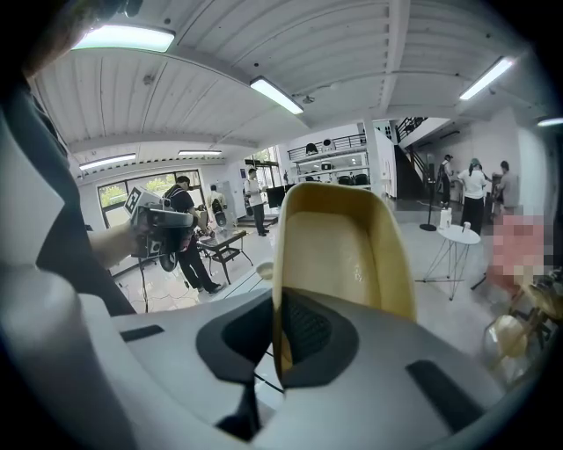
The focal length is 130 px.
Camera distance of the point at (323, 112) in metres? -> approximately 2.51m
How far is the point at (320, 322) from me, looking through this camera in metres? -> approximately 0.07m
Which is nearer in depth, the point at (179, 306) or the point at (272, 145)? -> the point at (179, 306)
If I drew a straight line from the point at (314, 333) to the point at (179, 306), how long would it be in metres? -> approximately 2.44m
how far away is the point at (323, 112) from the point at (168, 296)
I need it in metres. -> approximately 4.93m
